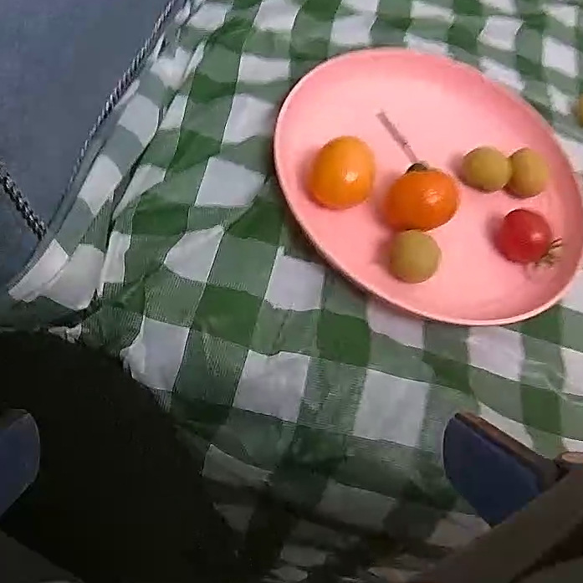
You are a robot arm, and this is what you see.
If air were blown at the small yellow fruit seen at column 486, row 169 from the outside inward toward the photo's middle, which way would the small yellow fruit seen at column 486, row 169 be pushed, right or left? left
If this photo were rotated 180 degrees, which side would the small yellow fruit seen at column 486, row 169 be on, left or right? left
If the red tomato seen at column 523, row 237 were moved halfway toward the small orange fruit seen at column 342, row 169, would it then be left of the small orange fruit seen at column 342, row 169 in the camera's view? no
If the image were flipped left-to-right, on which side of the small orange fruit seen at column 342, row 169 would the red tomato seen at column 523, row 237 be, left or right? left
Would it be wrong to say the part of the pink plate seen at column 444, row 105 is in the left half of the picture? yes
